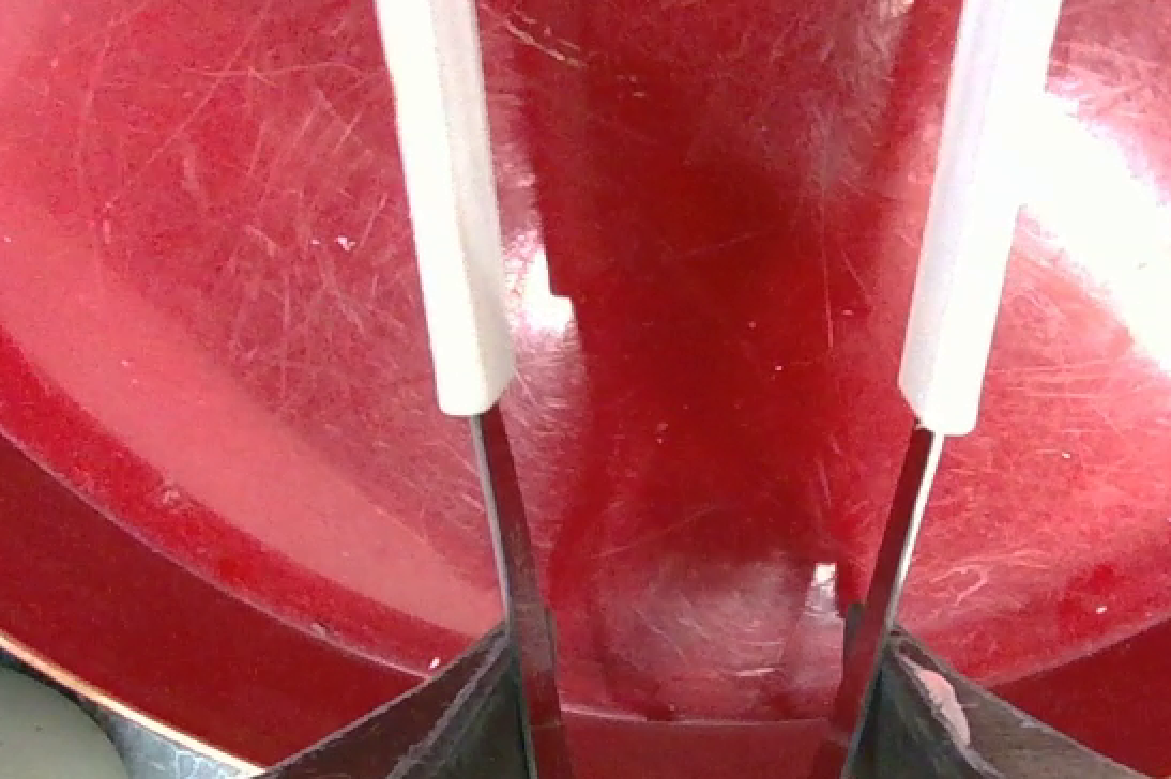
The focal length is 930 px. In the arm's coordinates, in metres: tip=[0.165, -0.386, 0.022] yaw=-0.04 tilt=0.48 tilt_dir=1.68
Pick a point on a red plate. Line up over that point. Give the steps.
Red plate: pixel (116, 424)
Going straight down, the gripper lands at: (699, 606)
Gap right in the picture ~ -0.094 m
Gap up in the picture ~ 0.030 m
Picture right, in the arm's axes = (cos(yaw), sin(yaw)) = (cos(-0.04), sin(-0.04)) = (0.999, -0.040)
Picture up, in the arm's axes = (-sin(yaw), cos(yaw)) = (0.040, 0.999)
Move = gap right * picture right + gap up * picture up = -0.094 * (0.999, -0.040) + 0.030 * (0.040, 0.999) = (-0.093, 0.034) m
Goal = tip + move = (0.165, -0.386) + (-0.093, 0.034) = (0.072, -0.352) m
Distance to move = sqrt((-0.093)**2 + 0.034**2) = 0.099 m
Lined up already (within 0.02 m)? 0.099 >= 0.02, so no
